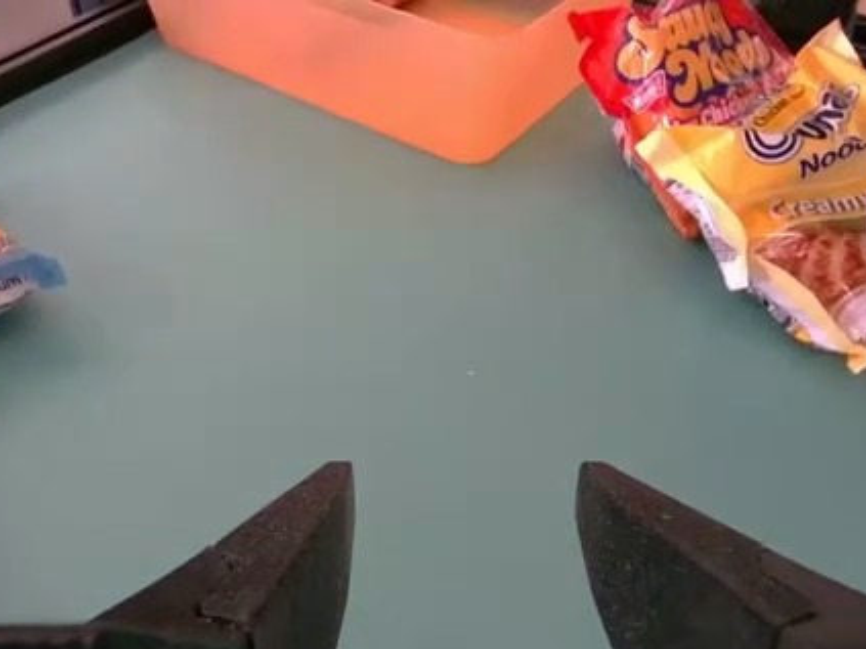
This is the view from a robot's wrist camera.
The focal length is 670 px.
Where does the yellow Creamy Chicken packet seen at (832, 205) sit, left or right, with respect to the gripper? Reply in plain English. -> I'd say right.
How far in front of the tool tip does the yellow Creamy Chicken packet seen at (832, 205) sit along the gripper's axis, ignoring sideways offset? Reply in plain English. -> 16.8cm in the pointing direction.
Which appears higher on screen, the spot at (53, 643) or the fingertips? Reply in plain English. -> In the picture, the fingertips appear higher than the spot at (53, 643).
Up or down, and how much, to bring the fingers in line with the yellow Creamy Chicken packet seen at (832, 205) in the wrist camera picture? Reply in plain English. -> Moving 3.0cm up aligns it.
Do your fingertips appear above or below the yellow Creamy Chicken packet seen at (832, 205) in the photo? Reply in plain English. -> The fingertips appear below the yellow Creamy Chicken packet seen at (832, 205) in the photo.
